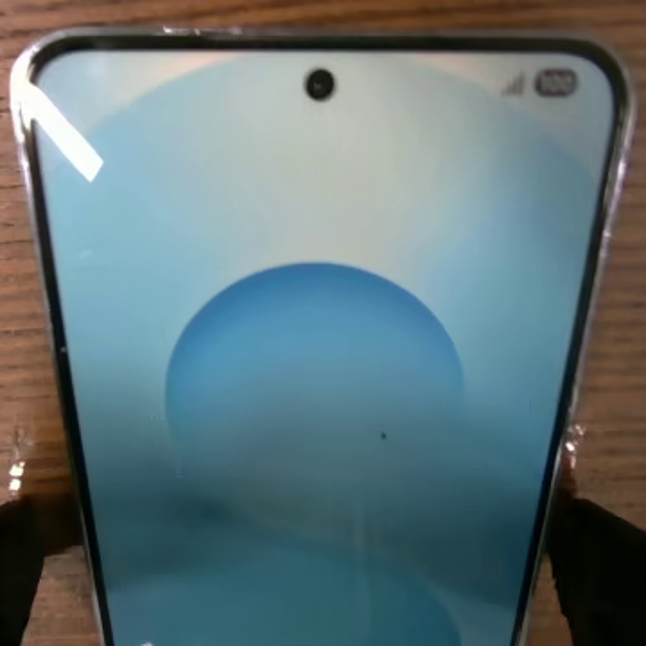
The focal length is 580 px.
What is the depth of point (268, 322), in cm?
7.9
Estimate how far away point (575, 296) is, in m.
0.08
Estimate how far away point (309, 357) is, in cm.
8.1
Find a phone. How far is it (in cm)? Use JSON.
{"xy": [323, 198], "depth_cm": 7.3}
